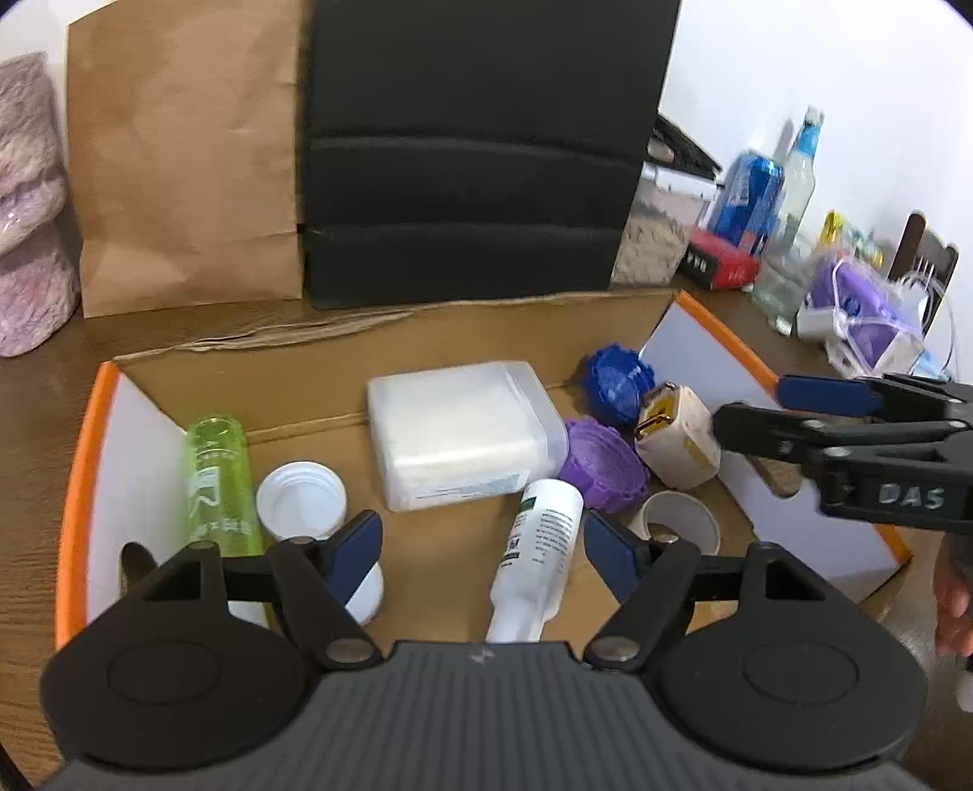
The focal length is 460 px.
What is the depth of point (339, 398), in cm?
21.0
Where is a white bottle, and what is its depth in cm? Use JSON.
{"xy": [532, 575], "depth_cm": 16.2}
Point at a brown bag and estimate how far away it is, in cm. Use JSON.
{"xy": [180, 92], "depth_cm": 19.9}
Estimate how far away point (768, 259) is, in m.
0.437
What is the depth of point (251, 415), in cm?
19.6
